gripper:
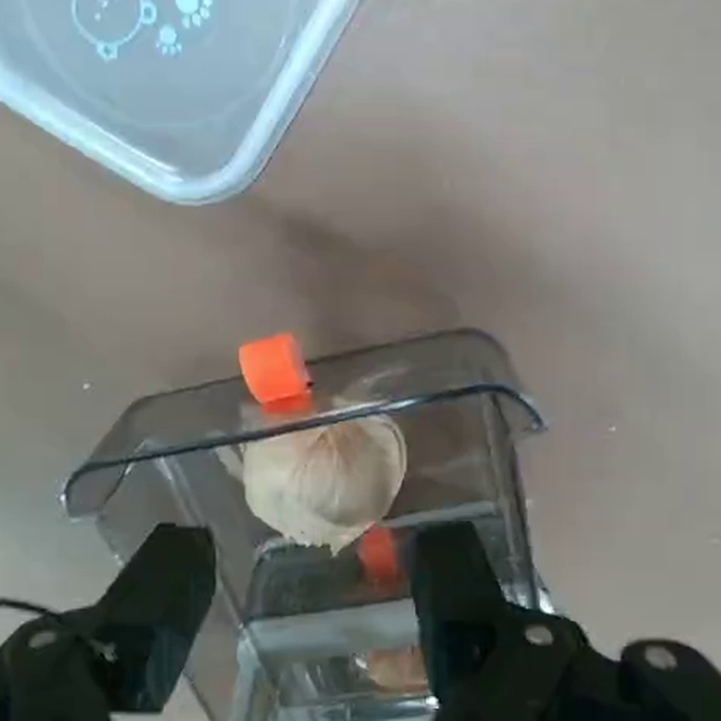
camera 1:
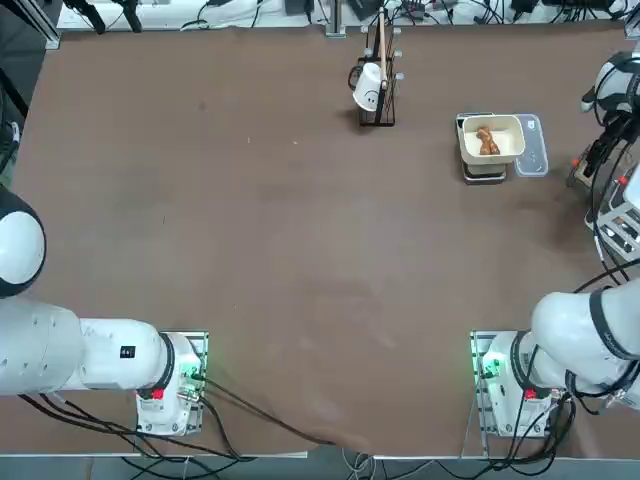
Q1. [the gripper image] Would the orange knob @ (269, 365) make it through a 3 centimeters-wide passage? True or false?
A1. True

